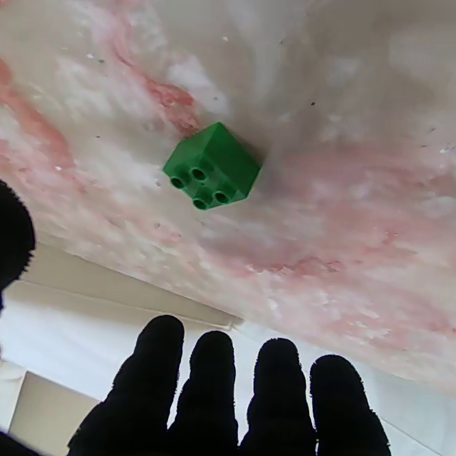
How wide must the gripper open to fit around the green brick, in cm? No need to be exact. Leave out the unit.
4
camera to the green brick distance pls
Measure in cm. No need to be exact. Leave out the unit.
18
